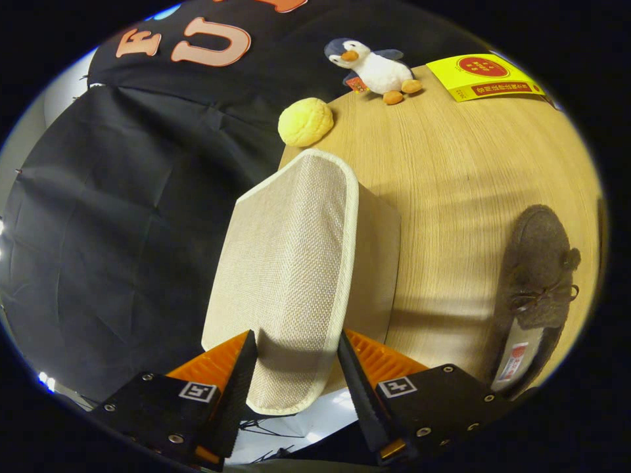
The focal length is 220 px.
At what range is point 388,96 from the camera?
14.02 inches

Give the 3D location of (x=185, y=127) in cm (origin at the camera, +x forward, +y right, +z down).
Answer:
(67.7, -53.1, -54.6)

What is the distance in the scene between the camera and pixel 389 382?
66mm

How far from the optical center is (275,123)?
0.849m

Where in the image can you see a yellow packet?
(484,77)

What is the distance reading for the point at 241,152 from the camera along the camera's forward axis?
0.865 meters

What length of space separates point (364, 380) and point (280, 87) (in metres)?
0.934

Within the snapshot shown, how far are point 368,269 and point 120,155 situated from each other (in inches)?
36.71

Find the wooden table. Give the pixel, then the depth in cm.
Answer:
(457, 163), 25.9 cm

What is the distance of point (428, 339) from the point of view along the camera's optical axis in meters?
0.223

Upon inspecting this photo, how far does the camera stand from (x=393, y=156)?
1.172ft

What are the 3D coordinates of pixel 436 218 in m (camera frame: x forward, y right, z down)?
(0.273, 0.173, -0.031)

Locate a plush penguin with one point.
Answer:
(377, 65)

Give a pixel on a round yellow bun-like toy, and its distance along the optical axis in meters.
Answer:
(304, 121), 0.463 meters

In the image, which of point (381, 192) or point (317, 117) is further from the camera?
point (317, 117)

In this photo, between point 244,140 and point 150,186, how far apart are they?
47.6 cm

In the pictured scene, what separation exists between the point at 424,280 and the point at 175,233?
80.4cm

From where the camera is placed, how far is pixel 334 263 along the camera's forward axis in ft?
0.442

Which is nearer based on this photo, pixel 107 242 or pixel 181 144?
pixel 107 242

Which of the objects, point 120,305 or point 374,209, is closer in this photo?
point 374,209

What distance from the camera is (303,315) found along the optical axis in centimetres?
12.2
